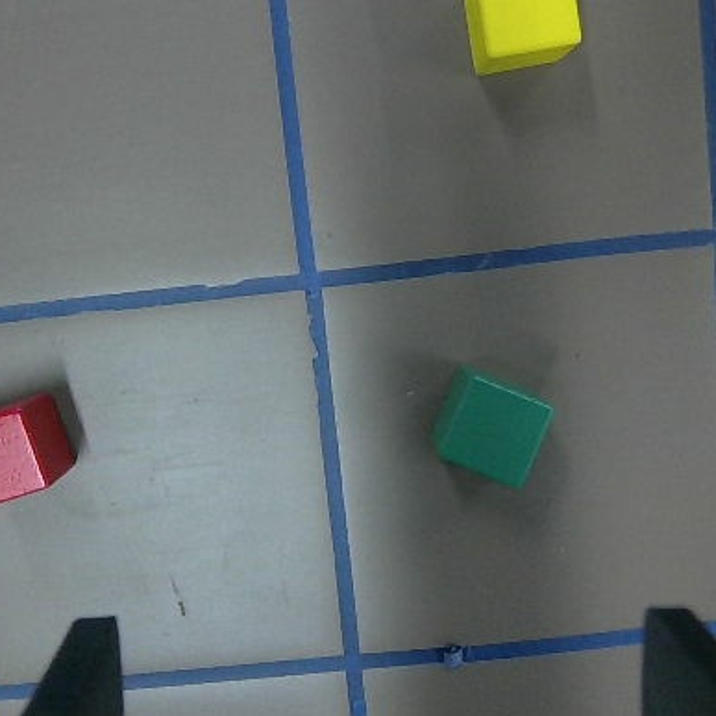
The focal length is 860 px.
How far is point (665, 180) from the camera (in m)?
0.498
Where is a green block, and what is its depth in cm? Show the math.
Pixel: (491, 430)
Opposite edges: (442, 407), (540, 447)
Size in the image = √((540 − 442)² + (447 − 407)²) = 106 px
True size ≈ 5.6 cm
Distance from the camera = focal length × true size / size in the image = 860 × 5.6 / 106 = 45.4 cm
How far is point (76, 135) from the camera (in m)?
0.509
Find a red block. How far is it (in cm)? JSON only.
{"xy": [10, 454], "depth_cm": 47.8}
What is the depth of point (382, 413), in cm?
51.7
